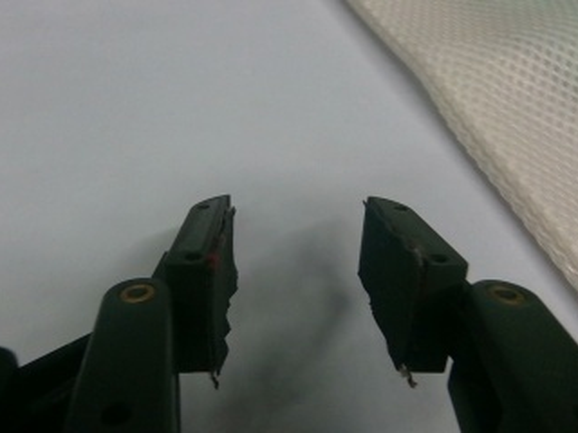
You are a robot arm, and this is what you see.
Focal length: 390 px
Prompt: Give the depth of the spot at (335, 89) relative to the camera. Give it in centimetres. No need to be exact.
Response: 16

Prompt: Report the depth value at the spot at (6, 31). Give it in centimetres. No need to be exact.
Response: 16

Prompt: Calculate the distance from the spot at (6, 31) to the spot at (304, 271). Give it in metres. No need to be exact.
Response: 0.16

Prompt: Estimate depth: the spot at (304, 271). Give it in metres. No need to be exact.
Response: 0.12

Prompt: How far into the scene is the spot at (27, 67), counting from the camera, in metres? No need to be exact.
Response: 0.15

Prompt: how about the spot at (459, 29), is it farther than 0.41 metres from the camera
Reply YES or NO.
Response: NO.

